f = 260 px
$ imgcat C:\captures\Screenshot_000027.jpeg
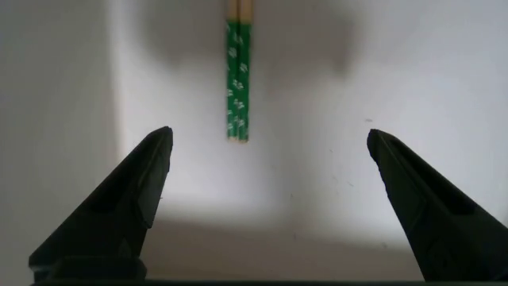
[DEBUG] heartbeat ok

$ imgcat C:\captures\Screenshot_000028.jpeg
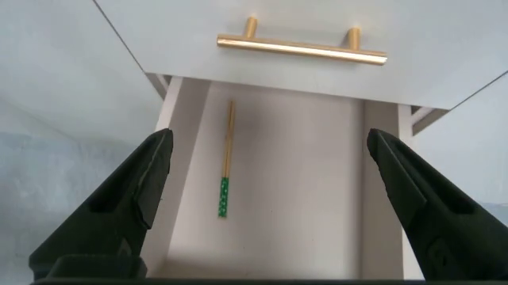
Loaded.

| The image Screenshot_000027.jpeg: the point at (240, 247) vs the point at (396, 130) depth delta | 2.0 inches |
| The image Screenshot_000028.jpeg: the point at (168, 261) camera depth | 16.7 inches |
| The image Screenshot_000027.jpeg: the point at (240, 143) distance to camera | 7.0 inches |
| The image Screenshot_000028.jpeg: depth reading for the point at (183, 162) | 16.4 inches |
